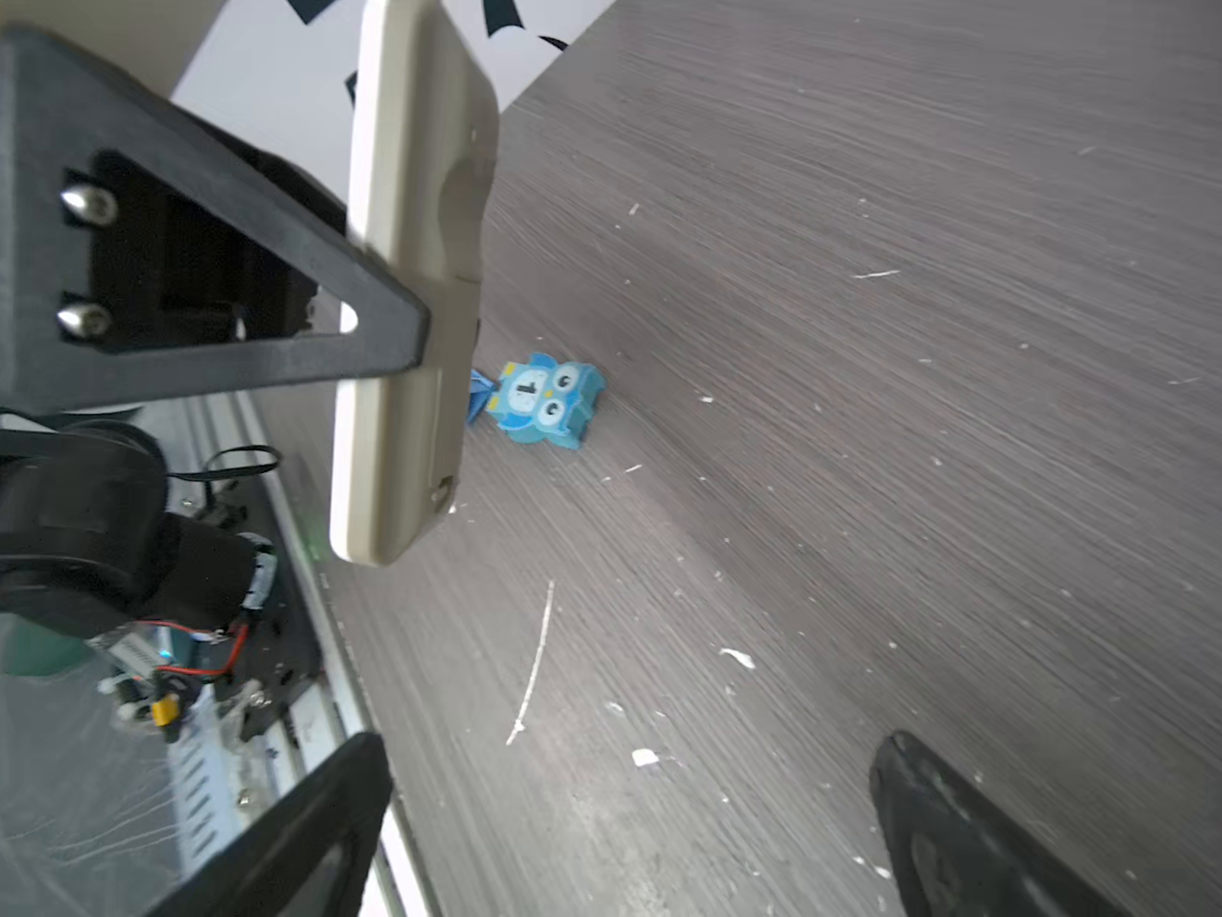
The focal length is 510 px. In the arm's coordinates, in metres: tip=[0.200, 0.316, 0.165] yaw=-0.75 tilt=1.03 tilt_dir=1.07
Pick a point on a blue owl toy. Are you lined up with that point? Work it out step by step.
Blue owl toy: at (548, 400)
Where the gripper would land if lowered straight down: (763, 765)
Gap right in the picture ≈ -0.104 m
Gap up in the picture ≈ 0.188 m
Picture right, in the arm's axes = (cos(yaw), sin(yaw)) = (cos(-0.75), sin(-0.75)) = (0.732, -0.682)
Picture up, in the arm's axes = (-sin(yaw), cos(yaw)) = (0.682, 0.732)
Move = gap right × picture right + gap up × picture up = -0.104 × (0.732, -0.682) + 0.188 × (0.682, 0.732) = (0.052, 0.209) m
Target = tip + move = (0.200, 0.316) + (0.052, 0.209) = (0.252, 0.525) m
Length of the move = √(0.052² + 0.209²) = 0.215 m
Lined up (within 0.02 m)? 0.215 ≥ 0.02, so no
